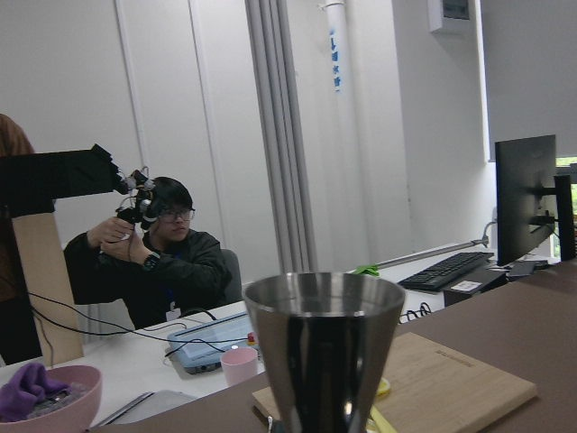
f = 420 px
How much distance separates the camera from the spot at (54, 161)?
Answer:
Roughly 107.5 centimeters
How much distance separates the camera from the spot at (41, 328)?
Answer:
Roughly 107.2 centimeters
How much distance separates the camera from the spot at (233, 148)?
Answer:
Roughly 274.8 centimeters
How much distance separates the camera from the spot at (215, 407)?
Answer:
Roughly 63.5 centimeters
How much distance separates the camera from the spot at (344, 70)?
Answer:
Roughly 282.0 centimeters
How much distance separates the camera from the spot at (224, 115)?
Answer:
Roughly 271.0 centimeters
